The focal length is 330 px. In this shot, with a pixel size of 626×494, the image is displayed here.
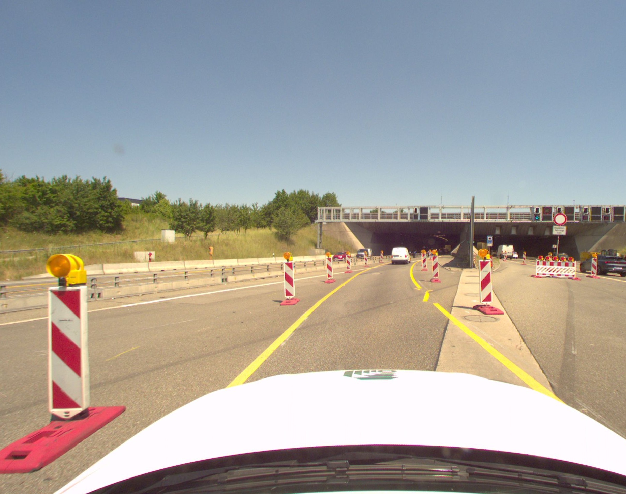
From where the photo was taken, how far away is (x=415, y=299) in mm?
9577

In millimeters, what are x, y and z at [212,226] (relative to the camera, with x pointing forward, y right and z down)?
(46828, -13007, -2695)

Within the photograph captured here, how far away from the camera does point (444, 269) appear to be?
2314 cm

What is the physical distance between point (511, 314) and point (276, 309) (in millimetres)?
5788

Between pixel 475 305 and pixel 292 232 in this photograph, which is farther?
pixel 292 232

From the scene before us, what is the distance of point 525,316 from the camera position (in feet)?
22.2

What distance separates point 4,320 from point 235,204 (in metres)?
48.7

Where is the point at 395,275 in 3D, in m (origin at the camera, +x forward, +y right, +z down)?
(19.67, 5.20, 1.74)

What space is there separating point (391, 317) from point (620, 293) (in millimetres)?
10877

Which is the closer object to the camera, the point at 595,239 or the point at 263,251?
the point at 263,251

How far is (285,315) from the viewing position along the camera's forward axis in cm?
791

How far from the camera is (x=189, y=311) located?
9.33m

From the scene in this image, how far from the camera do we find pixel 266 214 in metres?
68.7

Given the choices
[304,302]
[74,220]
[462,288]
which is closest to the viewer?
[304,302]

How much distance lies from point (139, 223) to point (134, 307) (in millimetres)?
54485

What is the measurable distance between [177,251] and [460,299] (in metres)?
34.8

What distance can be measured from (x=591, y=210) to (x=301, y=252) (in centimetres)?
4630

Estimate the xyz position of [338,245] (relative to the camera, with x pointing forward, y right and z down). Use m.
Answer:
(72.97, 6.13, -0.33)

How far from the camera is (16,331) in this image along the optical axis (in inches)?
305

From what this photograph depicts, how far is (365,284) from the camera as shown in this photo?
48.5ft

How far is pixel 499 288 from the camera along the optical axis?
1177cm

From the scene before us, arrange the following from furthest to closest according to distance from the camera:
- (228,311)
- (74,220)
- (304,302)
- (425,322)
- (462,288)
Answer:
1. (74,220)
2. (462,288)
3. (304,302)
4. (228,311)
5. (425,322)

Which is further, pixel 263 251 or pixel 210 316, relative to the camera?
pixel 263 251
